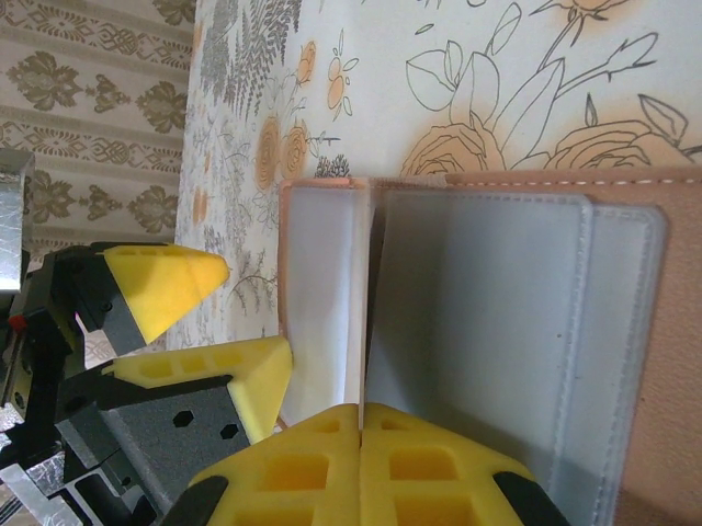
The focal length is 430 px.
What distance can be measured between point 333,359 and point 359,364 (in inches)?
0.55

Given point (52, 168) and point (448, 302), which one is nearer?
point (448, 302)

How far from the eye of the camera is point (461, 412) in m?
0.092

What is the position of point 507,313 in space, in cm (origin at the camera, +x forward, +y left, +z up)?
(8.2, -2.9, -1.0)

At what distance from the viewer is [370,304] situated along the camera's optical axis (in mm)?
125

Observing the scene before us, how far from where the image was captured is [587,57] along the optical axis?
0.243 feet

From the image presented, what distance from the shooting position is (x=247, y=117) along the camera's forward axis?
0.884 ft

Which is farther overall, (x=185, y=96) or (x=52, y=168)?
(x=185, y=96)

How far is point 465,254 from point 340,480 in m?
0.052

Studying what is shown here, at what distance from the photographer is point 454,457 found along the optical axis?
2.72 inches

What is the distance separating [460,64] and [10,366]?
17.1cm

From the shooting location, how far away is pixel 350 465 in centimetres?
6.6

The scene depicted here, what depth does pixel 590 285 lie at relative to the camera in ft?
0.224

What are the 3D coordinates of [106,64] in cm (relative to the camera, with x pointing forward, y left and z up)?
(54.4, 31.8, 25.5)

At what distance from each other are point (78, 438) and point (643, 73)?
155 millimetres

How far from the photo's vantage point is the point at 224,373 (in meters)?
0.140

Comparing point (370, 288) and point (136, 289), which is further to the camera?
point (136, 289)

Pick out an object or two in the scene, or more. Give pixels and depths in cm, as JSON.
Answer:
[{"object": "card holder", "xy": [483, 318], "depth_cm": 8.8}]
